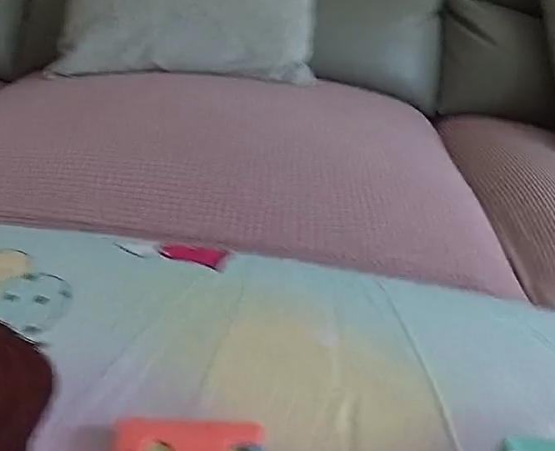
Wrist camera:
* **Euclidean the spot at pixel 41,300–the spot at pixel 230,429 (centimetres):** 16.0
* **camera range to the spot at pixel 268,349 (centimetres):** 29.2
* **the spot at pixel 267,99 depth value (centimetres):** 67.3
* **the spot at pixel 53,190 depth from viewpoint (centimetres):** 45.1
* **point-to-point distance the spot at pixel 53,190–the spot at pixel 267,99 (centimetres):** 32.4
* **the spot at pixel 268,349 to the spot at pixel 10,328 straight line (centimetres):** 15.8
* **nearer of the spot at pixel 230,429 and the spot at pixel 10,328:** spot at pixel 230,429
